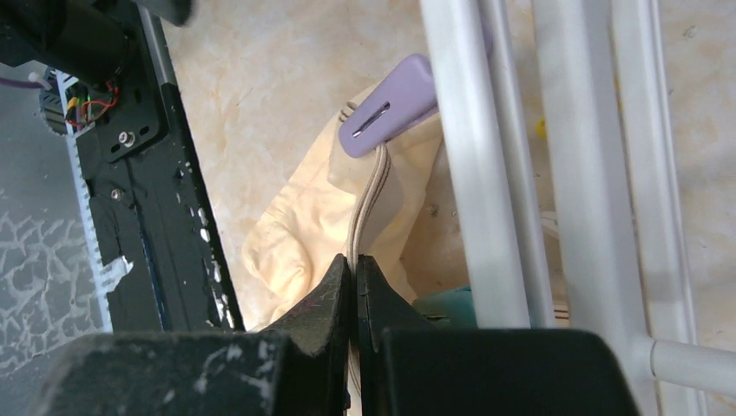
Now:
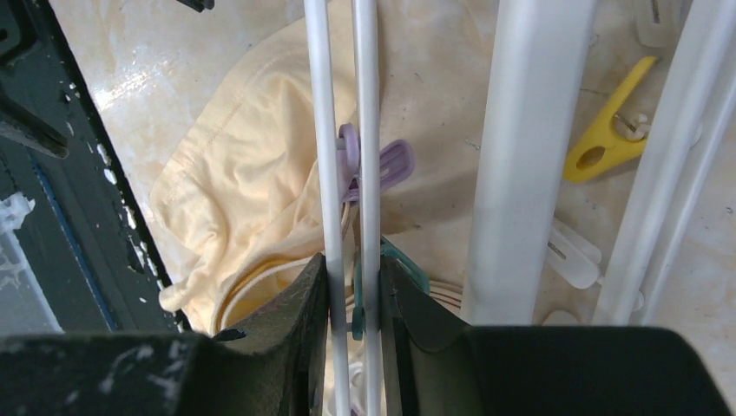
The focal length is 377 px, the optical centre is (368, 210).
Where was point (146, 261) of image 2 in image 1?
[225, 313]
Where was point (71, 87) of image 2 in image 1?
[186, 165]
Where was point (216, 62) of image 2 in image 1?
[309, 134]
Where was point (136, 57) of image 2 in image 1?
[244, 137]
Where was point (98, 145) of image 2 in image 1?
[199, 209]
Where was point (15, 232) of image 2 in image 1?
[107, 296]
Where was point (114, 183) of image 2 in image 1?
[207, 240]
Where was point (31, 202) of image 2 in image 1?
[130, 264]
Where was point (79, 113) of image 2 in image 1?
[188, 185]
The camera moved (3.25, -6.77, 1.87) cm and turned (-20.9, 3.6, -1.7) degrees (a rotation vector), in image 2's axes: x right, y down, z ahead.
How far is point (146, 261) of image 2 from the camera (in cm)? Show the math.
Match in image 1: (225, 313)
Lens distortion: small
Without the rotation = (225, 313) rotated by (20.9, -3.6, 1.7) degrees = (201, 169)
Parallax in y = 169 - 261 = -92 px
Pixels from centre = 169 - 210 = -41 px
Depth = (focal length · move down - pixels from centre · move ahead) / parallax = (377 · (-6.77) - (-41) · 1.87) / (-92) = (-2552.29 - (-76.67)) / (-92) = -2475.62 / (-92) = 26.9 cm
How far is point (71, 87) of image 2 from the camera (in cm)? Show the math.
Match in image 1: (186, 165)
Lens distortion: small
Without the rotation = (186, 165) rotated by (20.9, -3.6, 1.7) degrees = (134, 0)
Parallax in y = 0 - 87 = -87 px
Pixels from centre = 0 - 210 = -210 px
Depth = (focal length · move down - pixels from centre · move ahead) / parallax = (377 · (-6.77) - (-210) · 1.87) / (-87) = (-2552.29 - (-392.7)) / (-87) = -2159.59 / (-87) = 24.8 cm
